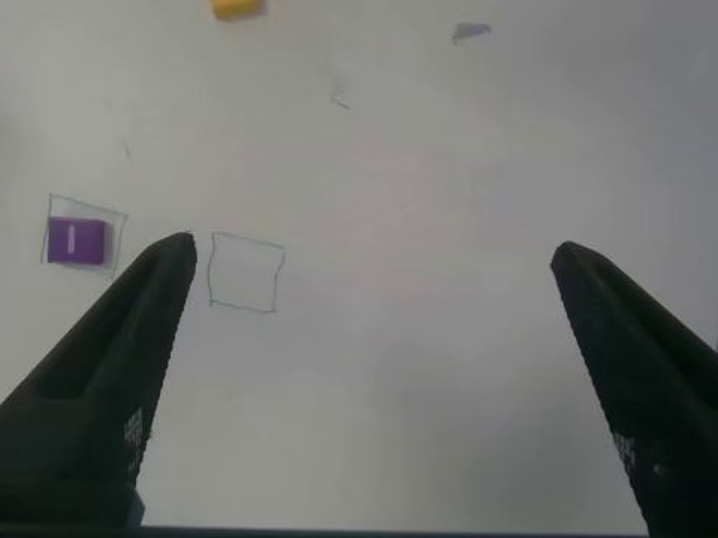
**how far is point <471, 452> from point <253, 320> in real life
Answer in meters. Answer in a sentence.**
The Euclidean distance from point <253, 320> to point <471, 452> measures 0.188 m.

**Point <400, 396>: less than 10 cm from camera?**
no

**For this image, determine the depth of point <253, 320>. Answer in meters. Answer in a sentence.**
Point <253, 320> sits 0.336 m from the camera.

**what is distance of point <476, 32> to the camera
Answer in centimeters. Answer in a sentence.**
The distance between the lens and point <476, 32> is 34.9 cm.

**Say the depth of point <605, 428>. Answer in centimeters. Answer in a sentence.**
Point <605, 428> sits 37.3 cm from the camera.

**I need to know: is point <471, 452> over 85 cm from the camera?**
no

